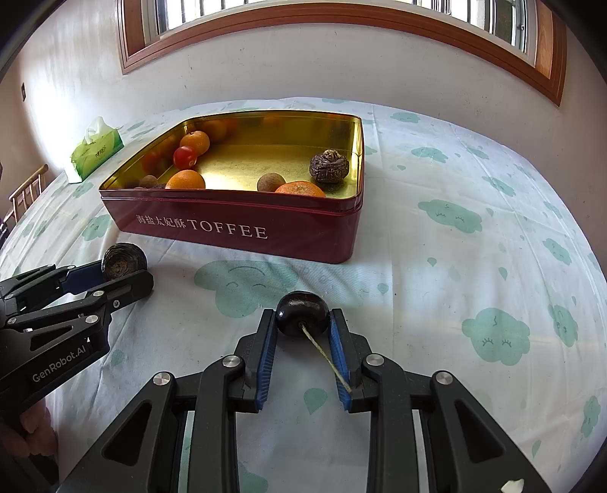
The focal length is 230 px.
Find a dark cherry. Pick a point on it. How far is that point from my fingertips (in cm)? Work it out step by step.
Where the fingertips would meet: at (304, 322), depth ≈ 12.9 cm
Dark cherry: at (302, 313), depth ≈ 11.1 cm
Ahead = object depth − fingertip depth = 11.1 − 12.9 = -1.8 cm
Right of the fingertips ≈ -0.1 cm
Down from the fingertips ≈ -1.0 cm
Straight-line distance = √(ahead² + right² + down²) = √((-1.8)² + (-0.1)² + (-1.0)²) = 2.1 cm
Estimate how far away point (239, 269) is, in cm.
15.4
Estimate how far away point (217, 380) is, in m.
0.067
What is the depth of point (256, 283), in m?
0.147
